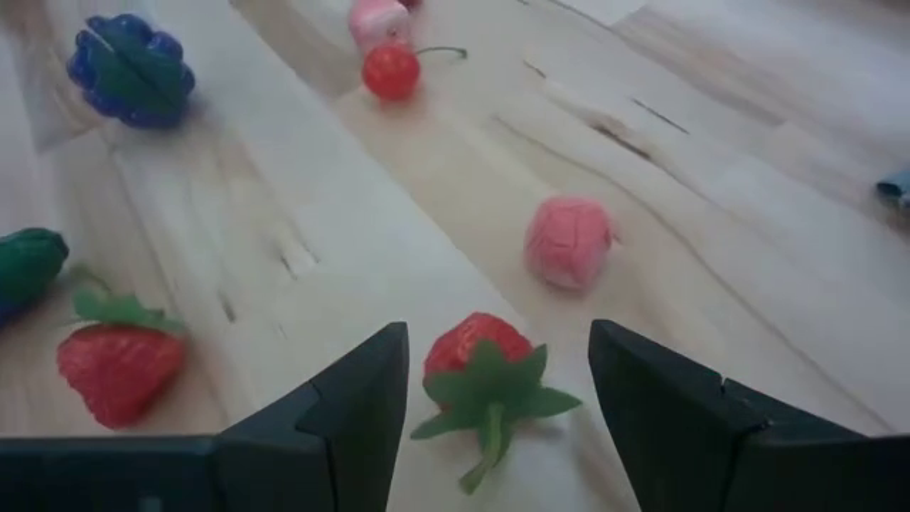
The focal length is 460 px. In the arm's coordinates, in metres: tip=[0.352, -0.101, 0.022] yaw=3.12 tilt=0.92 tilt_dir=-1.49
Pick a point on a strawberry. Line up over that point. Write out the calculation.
Strawberry: pixel (481, 361)
Where the gripper would land: (504, 347)
Offset right in the image ≈ -0.006 m
Offset up in the image ≈ -0.003 m
Image right, in the arm's axes = (cos(yaw), sin(yaw)) = (cos(3.12), sin(3.12)) = (-1.000, 0.022)
Image up, in the arm's axes = (-sin(yaw), cos(yaw)) = (-0.022, -1.000)
Move = offset right * image right + offset up * image up = -0.006 * (-1.000, 0.022) + (-0.003) * (-0.022, -1.000) = (0.006, 0.003) m
New position = tip + move = (0.352, -0.101) + (0.006, 0.003) = (0.358, -0.098) m
Distance to move = sqrt(0.006^2 + 0.003^2) = 0.007 m
Already lined up (within 0.02 m)? 0.007 < 0.02, so yes
